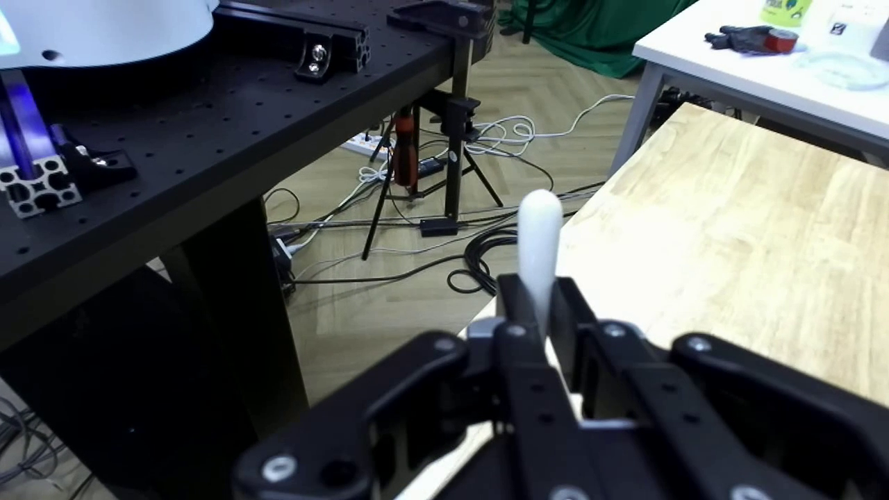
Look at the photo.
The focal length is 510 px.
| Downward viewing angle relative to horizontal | 43 degrees |
